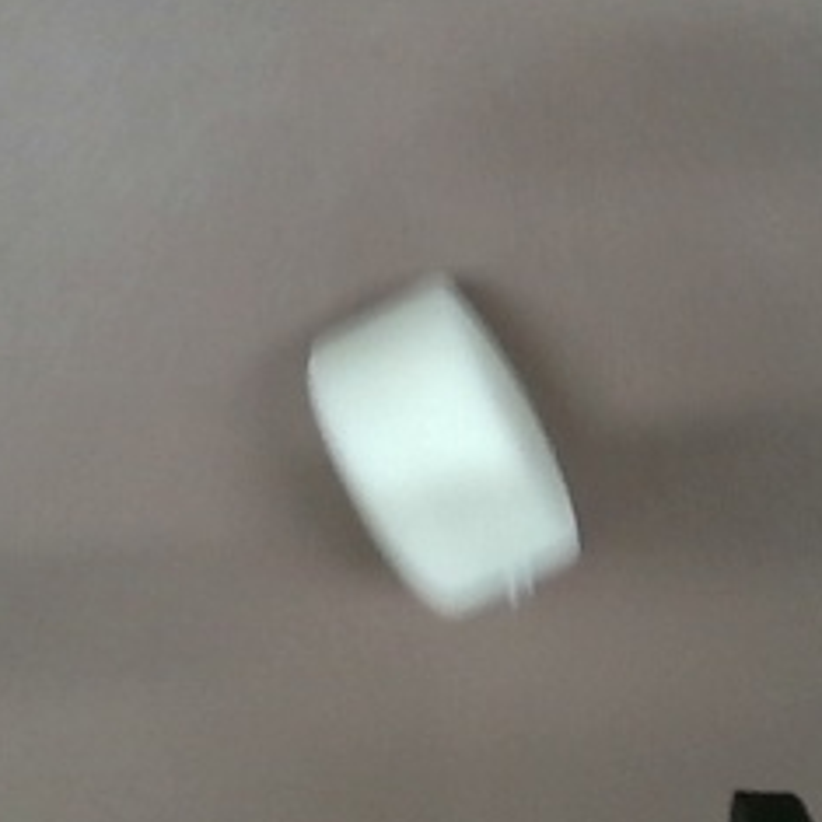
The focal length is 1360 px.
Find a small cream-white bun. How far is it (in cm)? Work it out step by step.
Position in the image: (445, 442)
Opposite edges: (350, 499), (534, 406)
Apparent size = sqrt((534 - 350)^2 + (499 - 406)^2) = 206 px
Real size: about 4.0 cm
Depth = focal length * real size / apparent size = 1360 * 4.0 / 206 = 26.4 cm
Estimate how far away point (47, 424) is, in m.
0.297
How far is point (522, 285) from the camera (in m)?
0.290
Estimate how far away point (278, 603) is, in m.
0.303
